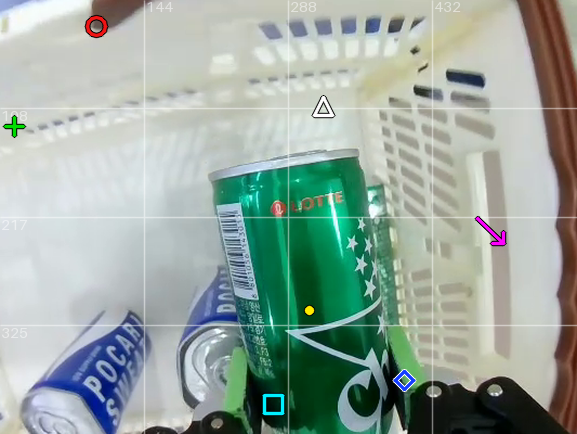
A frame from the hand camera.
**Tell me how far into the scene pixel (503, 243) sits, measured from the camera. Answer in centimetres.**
From the lens, pixel (503, 243) is about 15.8 cm away.

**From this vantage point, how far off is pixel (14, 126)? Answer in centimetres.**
The range from the camera to pixel (14, 126) is 18.7 cm.

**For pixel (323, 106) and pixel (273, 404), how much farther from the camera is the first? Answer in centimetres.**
Compared with pixel (273, 404), pixel (323, 106) is farther from the lens by 17.7 cm.

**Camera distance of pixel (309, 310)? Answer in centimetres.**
The distance between the lens and pixel (309, 310) is 10.8 cm.

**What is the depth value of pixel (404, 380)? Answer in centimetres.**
Relative to the camera, pixel (404, 380) sits at a depth of 10.7 cm.

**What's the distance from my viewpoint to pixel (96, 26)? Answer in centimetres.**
The depth of pixel (96, 26) is 10.3 cm.

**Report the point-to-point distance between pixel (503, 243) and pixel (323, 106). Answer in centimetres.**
The segment joining pixel (503, 243) and pixel (323, 106) has a length of 18.0 cm.

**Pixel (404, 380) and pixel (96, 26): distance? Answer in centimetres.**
The estimated distance from pixel (96, 26) to pixel (404, 380) is 14.5 cm.

